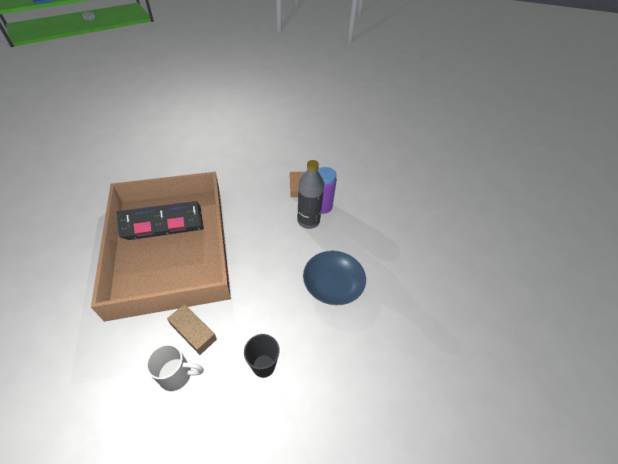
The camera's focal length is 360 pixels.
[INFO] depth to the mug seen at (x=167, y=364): 79 centimeters
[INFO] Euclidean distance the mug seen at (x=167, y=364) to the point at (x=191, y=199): 51 centimeters
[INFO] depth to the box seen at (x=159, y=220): 94 centimeters
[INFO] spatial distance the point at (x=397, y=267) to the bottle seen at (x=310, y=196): 31 centimeters
